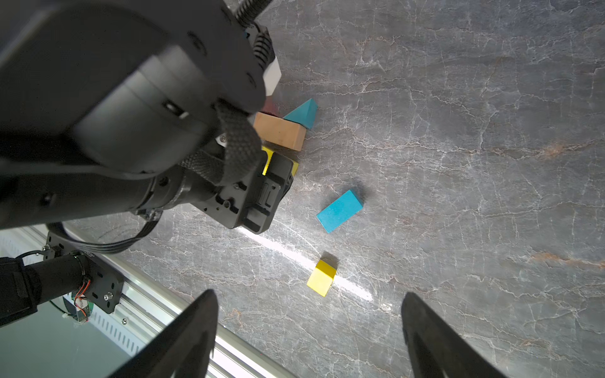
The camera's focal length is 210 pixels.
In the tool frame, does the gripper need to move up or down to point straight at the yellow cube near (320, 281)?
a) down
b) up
a) down
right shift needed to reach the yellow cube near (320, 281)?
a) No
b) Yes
b) Yes
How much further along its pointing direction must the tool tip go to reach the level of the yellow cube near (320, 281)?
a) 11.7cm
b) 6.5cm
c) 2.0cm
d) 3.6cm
a) 11.7cm
